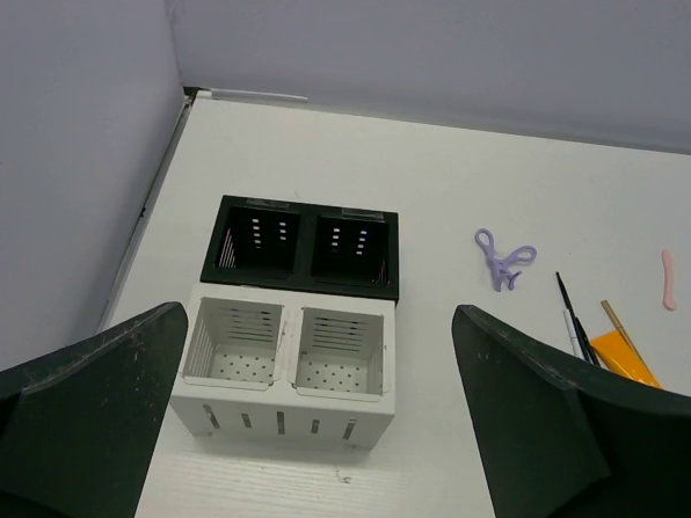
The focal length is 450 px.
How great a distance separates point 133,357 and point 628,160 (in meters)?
0.855

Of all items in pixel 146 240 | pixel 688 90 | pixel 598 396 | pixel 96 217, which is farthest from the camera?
pixel 688 90

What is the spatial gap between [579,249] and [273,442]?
1.594ft

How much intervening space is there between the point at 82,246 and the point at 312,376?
0.989ft

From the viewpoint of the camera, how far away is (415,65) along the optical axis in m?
0.722

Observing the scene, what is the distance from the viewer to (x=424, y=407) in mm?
497

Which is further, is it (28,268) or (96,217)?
(96,217)

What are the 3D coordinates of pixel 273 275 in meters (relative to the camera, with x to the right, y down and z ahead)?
(-0.068, 0.015, 0.424)

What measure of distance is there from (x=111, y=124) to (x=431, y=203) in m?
0.438

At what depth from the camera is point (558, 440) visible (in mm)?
81

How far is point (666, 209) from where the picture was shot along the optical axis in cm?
70.3

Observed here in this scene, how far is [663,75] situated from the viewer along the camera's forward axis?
70.7cm

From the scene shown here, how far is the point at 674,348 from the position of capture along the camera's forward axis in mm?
567

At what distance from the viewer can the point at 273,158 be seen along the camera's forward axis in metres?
0.687

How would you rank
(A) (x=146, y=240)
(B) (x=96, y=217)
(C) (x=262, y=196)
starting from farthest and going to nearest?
1. (C) (x=262, y=196)
2. (A) (x=146, y=240)
3. (B) (x=96, y=217)

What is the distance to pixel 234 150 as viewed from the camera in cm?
68.9

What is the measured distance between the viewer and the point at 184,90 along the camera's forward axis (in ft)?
2.569

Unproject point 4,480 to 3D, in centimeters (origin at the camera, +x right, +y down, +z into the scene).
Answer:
(-5.3, 3.4, 6.8)

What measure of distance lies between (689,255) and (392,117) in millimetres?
494

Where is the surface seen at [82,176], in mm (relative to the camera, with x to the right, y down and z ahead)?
(-292, -92, 494)

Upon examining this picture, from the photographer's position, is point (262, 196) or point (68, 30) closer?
point (68, 30)

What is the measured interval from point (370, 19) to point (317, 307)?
1.557 feet

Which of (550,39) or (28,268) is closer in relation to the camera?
(28,268)
